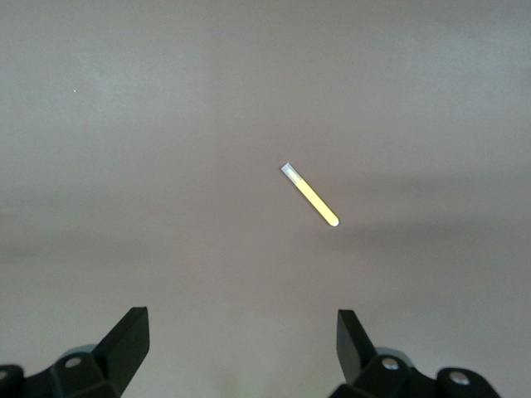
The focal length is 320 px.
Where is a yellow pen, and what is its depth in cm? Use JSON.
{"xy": [292, 174], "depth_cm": 51.5}
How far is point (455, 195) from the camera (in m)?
0.523
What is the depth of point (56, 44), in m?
0.481
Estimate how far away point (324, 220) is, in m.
0.539
